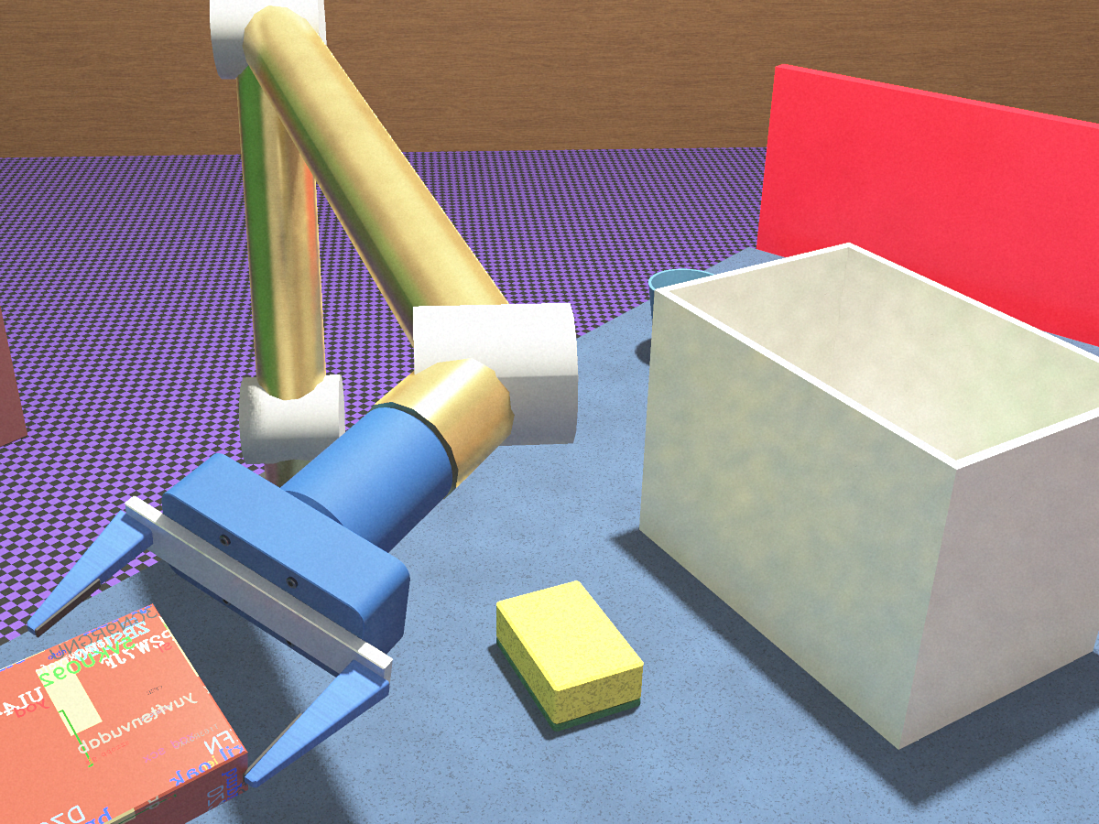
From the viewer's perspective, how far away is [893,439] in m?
0.770

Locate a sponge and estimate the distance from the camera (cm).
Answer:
(568, 655), 85.7 cm

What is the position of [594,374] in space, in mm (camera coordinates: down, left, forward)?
(-39, -47, 1307)

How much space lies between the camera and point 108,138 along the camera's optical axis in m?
4.036

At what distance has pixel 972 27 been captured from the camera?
4157mm

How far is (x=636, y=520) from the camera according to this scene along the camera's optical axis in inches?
42.17

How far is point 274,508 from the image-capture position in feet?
1.654

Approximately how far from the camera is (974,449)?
0.973 metres

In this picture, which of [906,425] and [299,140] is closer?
[299,140]

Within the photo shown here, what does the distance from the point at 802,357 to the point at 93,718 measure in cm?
74.7

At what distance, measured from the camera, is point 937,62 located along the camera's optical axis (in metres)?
4.204

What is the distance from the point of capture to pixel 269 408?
3.202ft

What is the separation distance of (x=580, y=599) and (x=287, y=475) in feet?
0.870

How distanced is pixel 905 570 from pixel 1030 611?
0.126m

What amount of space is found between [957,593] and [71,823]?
564 millimetres

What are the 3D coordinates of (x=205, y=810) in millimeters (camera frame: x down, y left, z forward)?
(142, 122, 446)

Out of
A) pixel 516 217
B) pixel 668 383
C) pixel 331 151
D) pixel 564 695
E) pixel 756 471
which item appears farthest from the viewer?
pixel 516 217

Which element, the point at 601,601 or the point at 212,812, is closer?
the point at 212,812
